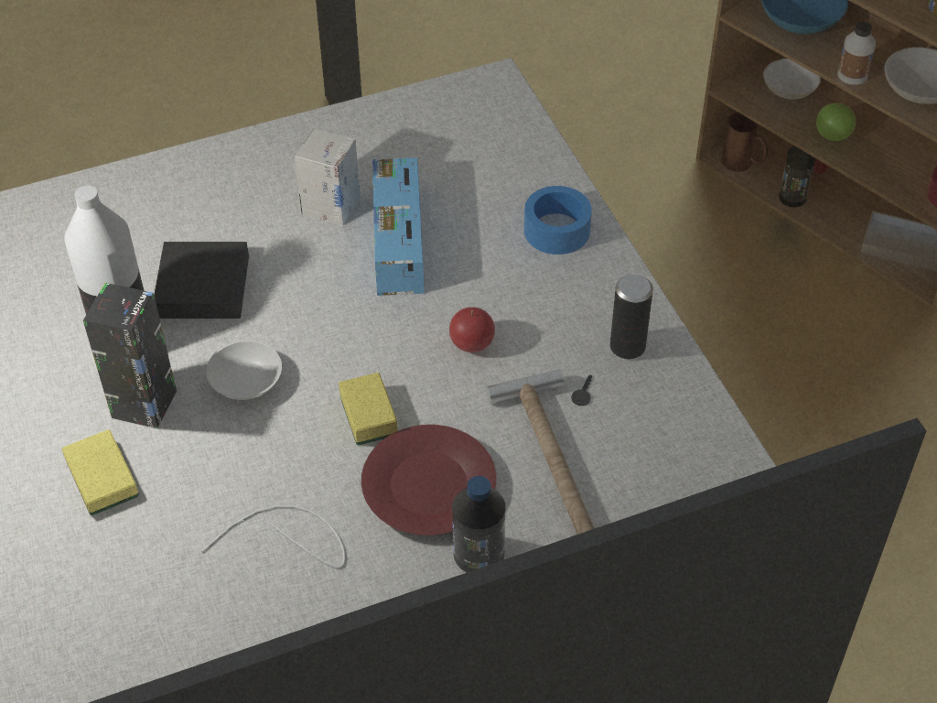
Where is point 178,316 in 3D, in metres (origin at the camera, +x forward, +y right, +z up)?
(2.338, -0.435, 0.053)

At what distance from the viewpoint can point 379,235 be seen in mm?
2355

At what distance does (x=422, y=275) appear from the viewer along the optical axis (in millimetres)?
2340

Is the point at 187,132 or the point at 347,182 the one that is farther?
the point at 187,132

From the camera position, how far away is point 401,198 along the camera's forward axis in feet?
7.896

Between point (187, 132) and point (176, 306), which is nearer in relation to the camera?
point (176, 306)

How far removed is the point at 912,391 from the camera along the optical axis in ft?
10.079

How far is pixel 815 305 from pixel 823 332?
7.5 centimetres

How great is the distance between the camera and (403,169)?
2448 millimetres

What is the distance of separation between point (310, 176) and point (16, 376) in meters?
0.534

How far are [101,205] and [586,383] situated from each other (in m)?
0.727

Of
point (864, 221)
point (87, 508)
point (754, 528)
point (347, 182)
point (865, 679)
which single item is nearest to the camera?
point (754, 528)

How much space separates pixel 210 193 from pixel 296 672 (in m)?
1.098

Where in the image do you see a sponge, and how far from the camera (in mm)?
(368, 408), 2185 mm

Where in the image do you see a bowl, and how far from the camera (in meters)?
(243, 370), 2.272 meters

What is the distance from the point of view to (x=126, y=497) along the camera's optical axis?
2121 mm

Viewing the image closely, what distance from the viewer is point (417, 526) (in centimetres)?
208.3

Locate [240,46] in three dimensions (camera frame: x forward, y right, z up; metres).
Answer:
(3.771, -0.554, 0.740)

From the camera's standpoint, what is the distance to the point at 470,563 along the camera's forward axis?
2.031 m
